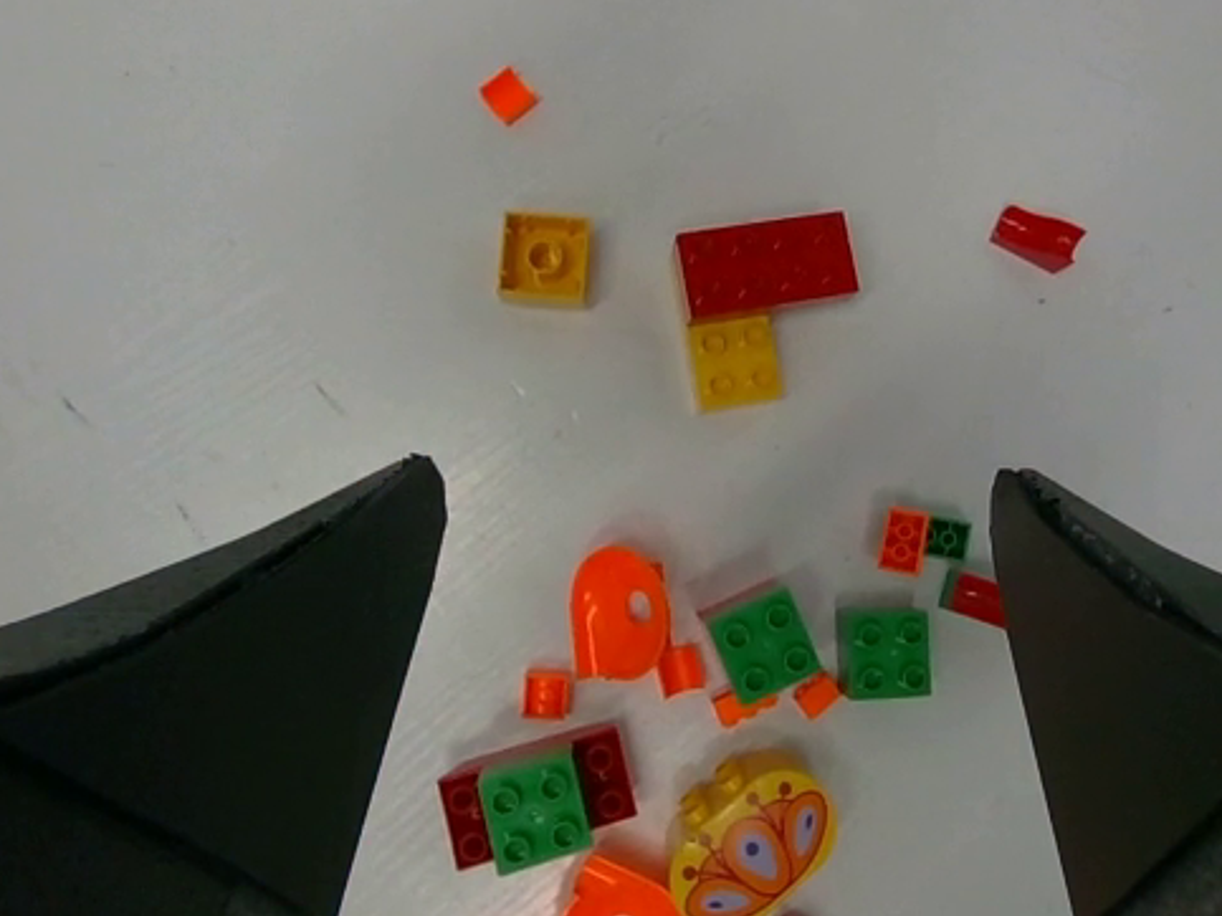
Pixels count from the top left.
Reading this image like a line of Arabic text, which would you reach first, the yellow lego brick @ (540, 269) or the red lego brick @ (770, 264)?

the red lego brick

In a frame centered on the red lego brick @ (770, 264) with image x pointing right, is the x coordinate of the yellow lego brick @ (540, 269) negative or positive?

negative

